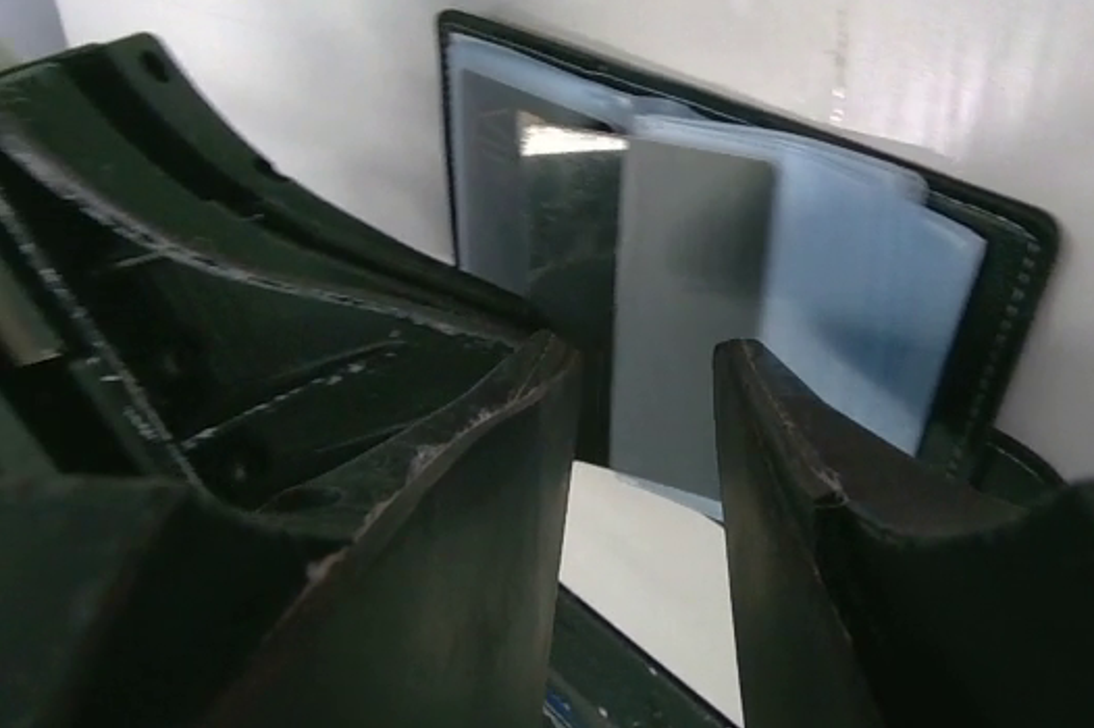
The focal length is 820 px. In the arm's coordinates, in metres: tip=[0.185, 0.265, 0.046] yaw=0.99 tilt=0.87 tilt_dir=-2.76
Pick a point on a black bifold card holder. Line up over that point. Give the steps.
Black bifold card holder: pixel (670, 217)
Where the gripper would land: (739, 300)
Gap right in the image ≈ -0.017 m
Gap up in the image ≈ 0.014 m
Image right, in the arm's axes = (cos(yaw), sin(yaw)) = (cos(0.99), sin(0.99)) = (0.549, 0.836)
Image up, in the arm's axes = (-sin(yaw), cos(yaw)) = (-0.836, 0.549)
Move = gap right × image right + gap up × image up = -0.017 × (0.549, 0.836) + 0.014 × (-0.836, 0.549) = (-0.021, -0.007) m
Goal = tip + move = (0.185, 0.265) + (-0.021, -0.007) = (0.164, 0.258) m
Length of the move = √((-0.021)² + (-0.007)²) = 0.022 m
Already lined up (within 0.02 m)? 0.022 ≥ 0.02, so no
